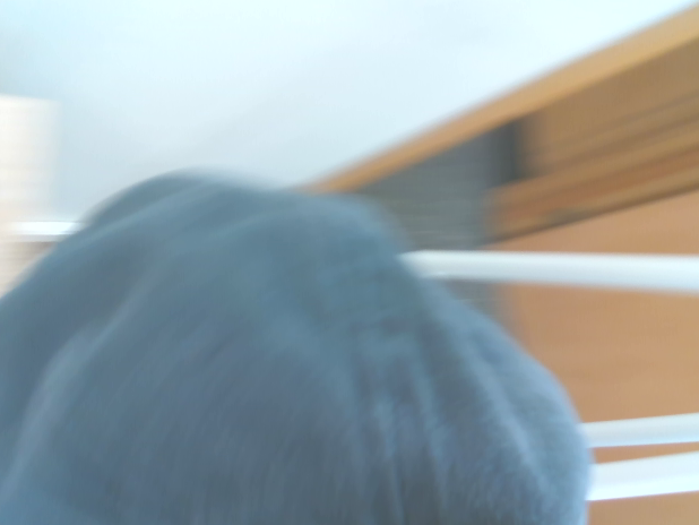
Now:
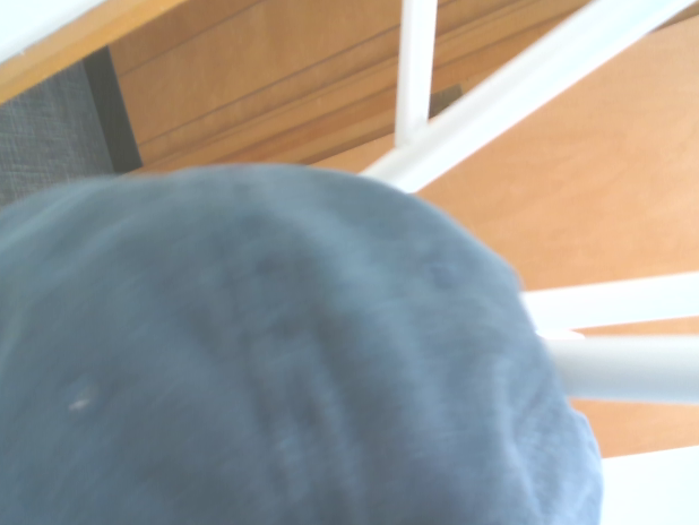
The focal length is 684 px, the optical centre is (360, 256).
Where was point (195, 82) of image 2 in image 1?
[594, 94]
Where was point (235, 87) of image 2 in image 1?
[640, 101]
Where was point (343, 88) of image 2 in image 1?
out of view
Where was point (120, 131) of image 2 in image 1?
[512, 142]
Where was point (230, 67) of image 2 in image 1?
[637, 79]
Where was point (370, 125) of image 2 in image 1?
out of view
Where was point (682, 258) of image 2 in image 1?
out of view
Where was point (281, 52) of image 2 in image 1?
out of view
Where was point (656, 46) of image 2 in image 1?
out of view
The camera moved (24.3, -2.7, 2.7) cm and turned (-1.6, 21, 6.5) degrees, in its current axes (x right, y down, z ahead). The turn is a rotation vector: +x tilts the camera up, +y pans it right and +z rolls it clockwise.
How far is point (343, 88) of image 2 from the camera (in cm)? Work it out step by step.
Same point in image 1: out of view, so can't triangulate
Depth: about 135.3 cm
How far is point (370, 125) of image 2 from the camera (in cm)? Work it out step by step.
Same point in image 1: out of view, so can't triangulate
Depth: about 135.2 cm
